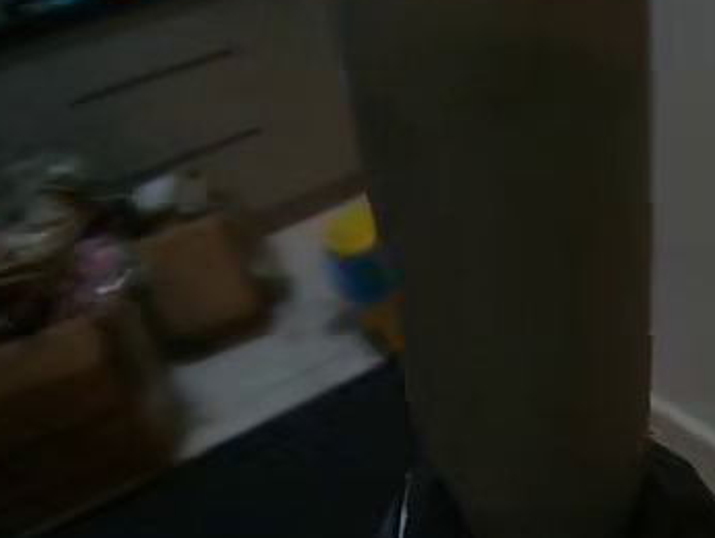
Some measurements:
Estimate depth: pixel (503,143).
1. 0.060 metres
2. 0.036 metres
1.

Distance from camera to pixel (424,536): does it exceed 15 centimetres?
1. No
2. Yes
1.

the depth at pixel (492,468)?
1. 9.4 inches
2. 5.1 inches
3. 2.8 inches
3.

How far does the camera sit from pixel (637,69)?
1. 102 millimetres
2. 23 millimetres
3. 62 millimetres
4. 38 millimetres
3.

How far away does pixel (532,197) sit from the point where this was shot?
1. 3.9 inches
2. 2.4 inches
2.

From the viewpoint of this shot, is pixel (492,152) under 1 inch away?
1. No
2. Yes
1.

